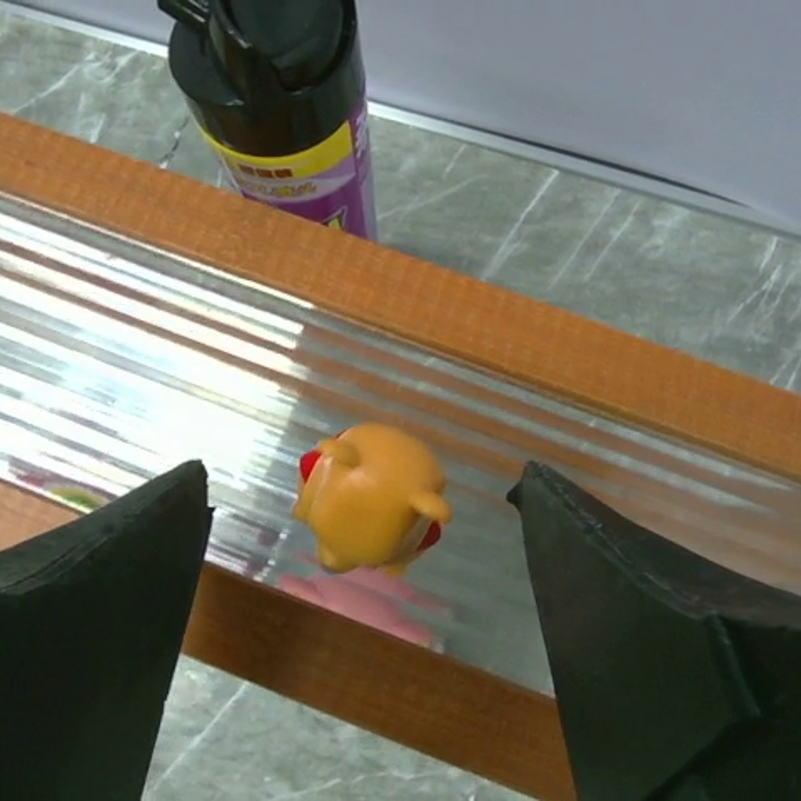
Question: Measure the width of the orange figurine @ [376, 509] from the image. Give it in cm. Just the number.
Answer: 2.4

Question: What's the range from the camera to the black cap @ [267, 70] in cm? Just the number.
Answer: 19.1

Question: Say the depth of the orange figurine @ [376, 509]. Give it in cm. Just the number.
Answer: 10.6

